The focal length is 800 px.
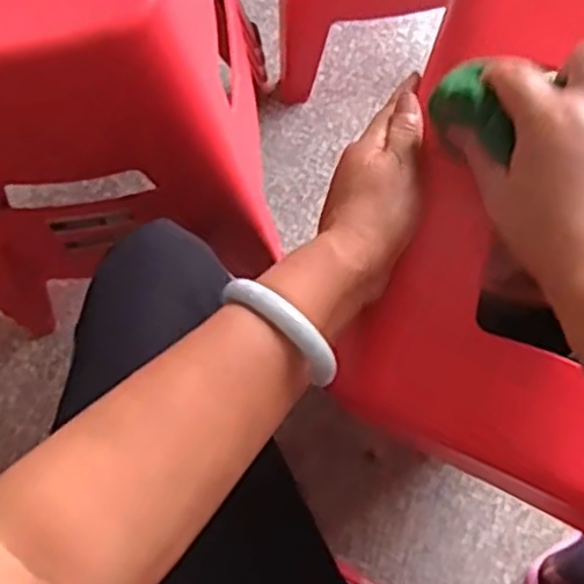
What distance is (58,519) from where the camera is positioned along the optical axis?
1.139 feet

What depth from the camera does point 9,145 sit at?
72.1 cm

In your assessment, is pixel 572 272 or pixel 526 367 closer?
pixel 572 272

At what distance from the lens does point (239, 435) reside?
0.393 metres

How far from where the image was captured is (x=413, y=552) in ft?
3.406

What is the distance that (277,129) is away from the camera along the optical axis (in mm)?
1204

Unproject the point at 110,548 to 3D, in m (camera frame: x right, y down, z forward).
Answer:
(-0.076, 0.107, 0.354)

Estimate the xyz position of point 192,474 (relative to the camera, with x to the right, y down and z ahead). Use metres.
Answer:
(-0.045, 0.082, 0.375)

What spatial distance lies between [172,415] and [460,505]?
0.753 meters

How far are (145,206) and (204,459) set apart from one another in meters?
0.470

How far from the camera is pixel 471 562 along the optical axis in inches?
40.52

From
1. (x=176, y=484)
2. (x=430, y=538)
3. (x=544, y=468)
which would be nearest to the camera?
(x=176, y=484)

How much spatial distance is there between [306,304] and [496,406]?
0.454ft

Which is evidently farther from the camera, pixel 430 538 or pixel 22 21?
pixel 430 538

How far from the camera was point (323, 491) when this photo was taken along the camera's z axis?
3.588 ft

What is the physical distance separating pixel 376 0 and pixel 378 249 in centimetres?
67.0

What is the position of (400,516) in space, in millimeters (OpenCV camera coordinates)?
(138, 280, 1046)

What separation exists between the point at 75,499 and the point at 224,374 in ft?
0.279

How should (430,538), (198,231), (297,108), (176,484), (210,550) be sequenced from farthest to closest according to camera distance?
(297,108) > (430,538) > (198,231) > (210,550) > (176,484)

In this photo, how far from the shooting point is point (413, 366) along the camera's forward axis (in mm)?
494

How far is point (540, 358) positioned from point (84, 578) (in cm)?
27.1

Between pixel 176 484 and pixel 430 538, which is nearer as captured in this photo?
pixel 176 484

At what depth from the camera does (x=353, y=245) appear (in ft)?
1.431
